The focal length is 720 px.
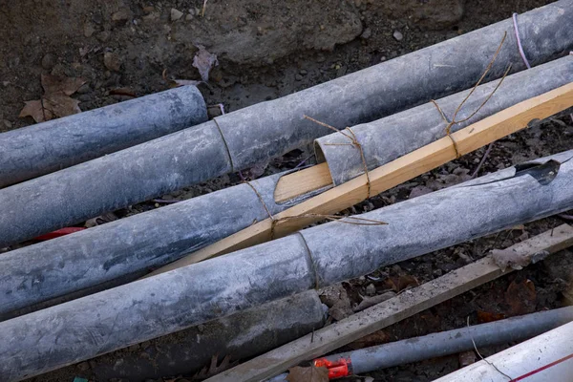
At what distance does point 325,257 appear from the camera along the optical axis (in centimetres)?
339

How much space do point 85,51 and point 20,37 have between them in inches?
16.5

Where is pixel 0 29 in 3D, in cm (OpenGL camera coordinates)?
(-188, 106, -473)

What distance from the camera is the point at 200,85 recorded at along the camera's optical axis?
16.6 feet

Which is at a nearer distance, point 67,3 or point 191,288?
point 191,288

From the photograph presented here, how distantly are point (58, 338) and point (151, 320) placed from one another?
394mm

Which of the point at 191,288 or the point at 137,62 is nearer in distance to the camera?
the point at 191,288

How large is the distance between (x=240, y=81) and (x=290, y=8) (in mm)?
627

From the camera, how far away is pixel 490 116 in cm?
399

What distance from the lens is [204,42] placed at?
4.98m

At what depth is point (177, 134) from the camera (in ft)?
13.2

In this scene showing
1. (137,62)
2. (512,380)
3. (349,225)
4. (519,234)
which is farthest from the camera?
(137,62)

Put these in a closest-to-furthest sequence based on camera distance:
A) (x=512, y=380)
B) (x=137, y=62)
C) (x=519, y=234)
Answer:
(x=512, y=380) → (x=519, y=234) → (x=137, y=62)

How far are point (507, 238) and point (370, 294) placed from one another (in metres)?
0.90

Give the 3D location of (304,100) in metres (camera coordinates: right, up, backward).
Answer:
(0.10, 0.52, -4.17)

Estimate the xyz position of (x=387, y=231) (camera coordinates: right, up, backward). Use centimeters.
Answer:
(49, -20, -347)

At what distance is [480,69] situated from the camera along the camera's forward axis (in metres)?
4.42

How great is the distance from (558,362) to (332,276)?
3.45 feet

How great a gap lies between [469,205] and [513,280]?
0.67 metres

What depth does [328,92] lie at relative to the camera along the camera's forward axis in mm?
4207

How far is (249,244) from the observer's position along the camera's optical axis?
3.68 meters

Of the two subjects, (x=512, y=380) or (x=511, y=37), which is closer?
(x=512, y=380)

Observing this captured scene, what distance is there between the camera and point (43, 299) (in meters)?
3.44
